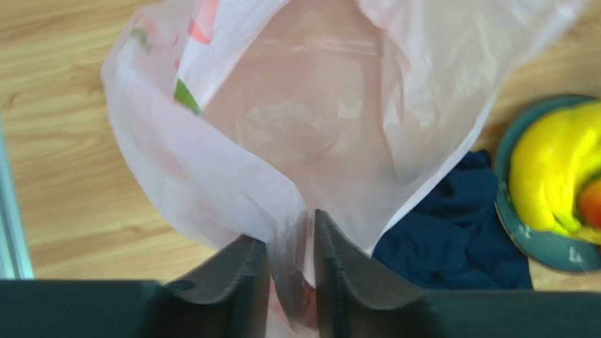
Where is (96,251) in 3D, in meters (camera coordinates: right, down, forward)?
(-0.221, 0.089, 0.381)

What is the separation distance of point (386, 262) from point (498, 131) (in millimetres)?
217

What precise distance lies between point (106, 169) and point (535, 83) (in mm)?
525

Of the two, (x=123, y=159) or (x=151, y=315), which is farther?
(x=123, y=159)

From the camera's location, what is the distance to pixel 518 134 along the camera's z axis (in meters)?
0.416

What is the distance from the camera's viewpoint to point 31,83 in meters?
0.388

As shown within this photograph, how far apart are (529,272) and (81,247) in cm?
50.4

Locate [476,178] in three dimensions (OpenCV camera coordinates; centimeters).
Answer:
(19.2, 1.1, 39.1)

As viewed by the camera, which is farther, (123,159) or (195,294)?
(123,159)

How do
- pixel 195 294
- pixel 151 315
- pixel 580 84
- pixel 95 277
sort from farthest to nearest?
pixel 580 84, pixel 95 277, pixel 195 294, pixel 151 315

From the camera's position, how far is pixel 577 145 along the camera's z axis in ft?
1.195

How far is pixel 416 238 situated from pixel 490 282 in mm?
96

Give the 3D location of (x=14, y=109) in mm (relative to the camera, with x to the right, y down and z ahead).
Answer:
(-314, -65, 384)

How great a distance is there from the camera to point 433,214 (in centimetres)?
39.7

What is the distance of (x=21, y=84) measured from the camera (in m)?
0.387

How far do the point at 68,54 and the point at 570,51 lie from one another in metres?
0.610

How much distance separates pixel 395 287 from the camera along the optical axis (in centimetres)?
7.9

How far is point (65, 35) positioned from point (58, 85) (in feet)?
0.187

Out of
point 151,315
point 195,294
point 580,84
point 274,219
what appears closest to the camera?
point 151,315

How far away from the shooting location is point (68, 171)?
0.385 metres

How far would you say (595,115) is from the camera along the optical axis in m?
0.369

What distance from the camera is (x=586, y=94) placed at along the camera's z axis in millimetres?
457

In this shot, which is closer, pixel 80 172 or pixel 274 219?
pixel 274 219
